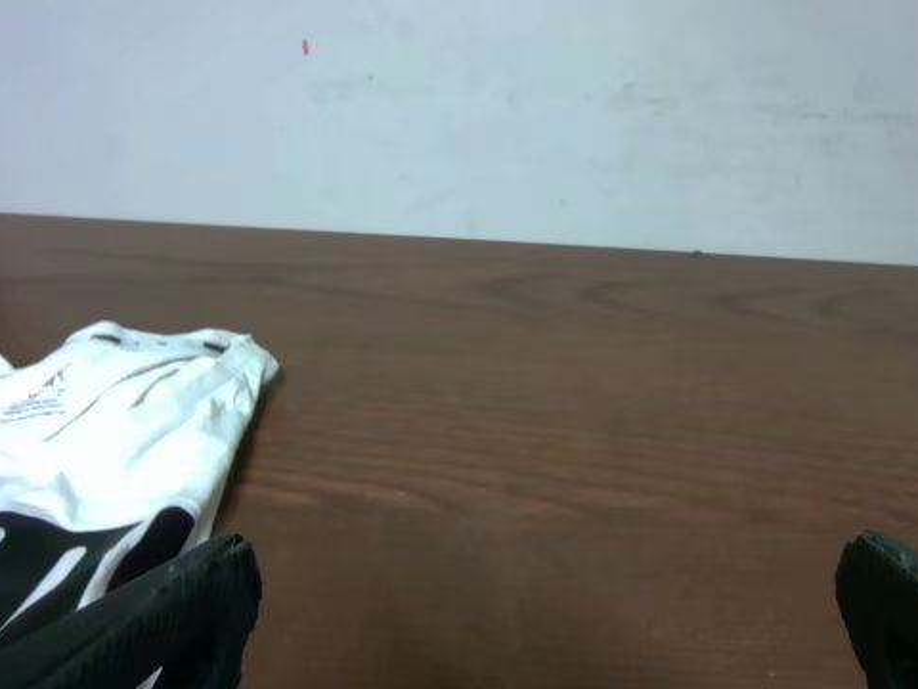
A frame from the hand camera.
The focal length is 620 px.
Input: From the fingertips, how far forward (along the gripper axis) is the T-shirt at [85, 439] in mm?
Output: 175
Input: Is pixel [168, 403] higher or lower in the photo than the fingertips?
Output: higher
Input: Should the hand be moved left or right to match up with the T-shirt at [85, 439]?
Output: left
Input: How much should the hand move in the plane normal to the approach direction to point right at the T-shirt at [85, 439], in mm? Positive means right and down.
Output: -225, 99
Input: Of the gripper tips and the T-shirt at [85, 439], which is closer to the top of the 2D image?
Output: the T-shirt at [85, 439]
